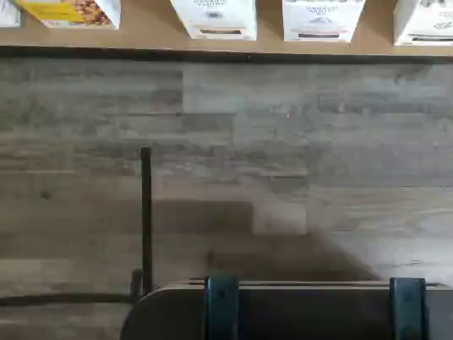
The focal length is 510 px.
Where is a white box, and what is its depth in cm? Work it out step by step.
Pixel: (207, 19)
Endpoints: (182, 20), (256, 20)
Span in the image = 256 - 182 = 74 px
Real span ≈ 12.8 cm
Distance from the camera = focal length × real span / span in the image = 510 × 12.8 / 74 = 88.2 cm
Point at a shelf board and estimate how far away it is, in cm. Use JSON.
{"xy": [150, 25], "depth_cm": 95.0}
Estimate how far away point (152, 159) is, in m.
1.00
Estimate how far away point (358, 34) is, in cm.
96.3
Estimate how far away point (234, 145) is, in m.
0.99
